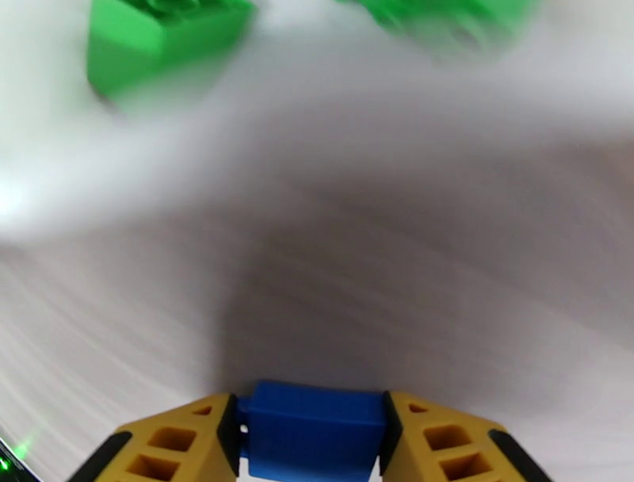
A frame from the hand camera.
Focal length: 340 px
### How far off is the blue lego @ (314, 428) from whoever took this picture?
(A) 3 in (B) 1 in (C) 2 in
A

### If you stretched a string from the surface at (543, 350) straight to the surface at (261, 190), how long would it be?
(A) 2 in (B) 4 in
B

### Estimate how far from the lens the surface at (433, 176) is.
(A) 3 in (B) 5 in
A

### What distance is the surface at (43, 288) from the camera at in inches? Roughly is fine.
4 in.

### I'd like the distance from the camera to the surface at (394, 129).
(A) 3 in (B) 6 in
A

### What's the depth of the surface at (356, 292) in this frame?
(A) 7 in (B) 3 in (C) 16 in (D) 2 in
B

